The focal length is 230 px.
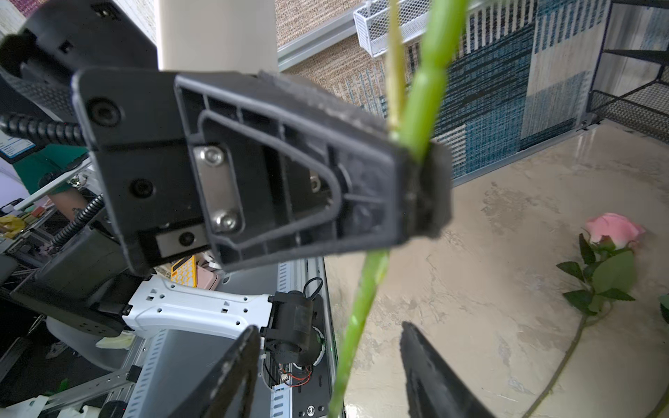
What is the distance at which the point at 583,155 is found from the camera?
50.6 cm

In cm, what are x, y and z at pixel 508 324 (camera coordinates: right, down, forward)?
(27.7, 17.0, 36.5)

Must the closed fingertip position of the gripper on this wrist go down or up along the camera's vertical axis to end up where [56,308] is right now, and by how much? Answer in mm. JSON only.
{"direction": "down", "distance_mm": 50}

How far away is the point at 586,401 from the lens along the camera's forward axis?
0.286 meters

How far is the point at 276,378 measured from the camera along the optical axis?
1.453 feet

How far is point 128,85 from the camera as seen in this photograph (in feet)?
0.260

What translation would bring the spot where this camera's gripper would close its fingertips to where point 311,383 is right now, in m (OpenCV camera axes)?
(-0.035, 0.238, 0.317)

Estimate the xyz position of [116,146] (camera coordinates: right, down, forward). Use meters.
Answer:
(-0.074, -0.020, 0.081)

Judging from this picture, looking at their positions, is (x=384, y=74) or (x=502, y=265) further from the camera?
(x=384, y=74)

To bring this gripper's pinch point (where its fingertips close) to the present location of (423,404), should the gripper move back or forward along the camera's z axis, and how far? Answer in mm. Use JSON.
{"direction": "back", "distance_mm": 35}

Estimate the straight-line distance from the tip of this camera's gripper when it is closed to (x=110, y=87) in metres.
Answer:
0.115

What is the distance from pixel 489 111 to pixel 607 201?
0.273 m

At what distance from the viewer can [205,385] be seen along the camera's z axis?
60mm

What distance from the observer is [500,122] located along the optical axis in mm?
581

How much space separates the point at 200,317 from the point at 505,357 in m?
0.438

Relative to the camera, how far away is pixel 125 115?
0.264 feet

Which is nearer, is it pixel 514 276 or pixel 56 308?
pixel 56 308

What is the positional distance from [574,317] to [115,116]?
53.1 centimetres

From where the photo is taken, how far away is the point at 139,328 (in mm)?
312

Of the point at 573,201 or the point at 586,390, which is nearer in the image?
the point at 586,390

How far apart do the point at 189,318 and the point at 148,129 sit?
1.026 feet

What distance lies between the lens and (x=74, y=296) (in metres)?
0.265

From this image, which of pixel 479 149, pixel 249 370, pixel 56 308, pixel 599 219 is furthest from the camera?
pixel 479 149

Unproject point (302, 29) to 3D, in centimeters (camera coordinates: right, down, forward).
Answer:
(-5.0, -29.5, 41.7)

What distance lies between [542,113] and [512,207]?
27.6 cm

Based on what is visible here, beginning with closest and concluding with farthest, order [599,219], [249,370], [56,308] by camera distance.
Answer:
1. [249,370]
2. [56,308]
3. [599,219]

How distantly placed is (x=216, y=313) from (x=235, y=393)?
12.43 inches
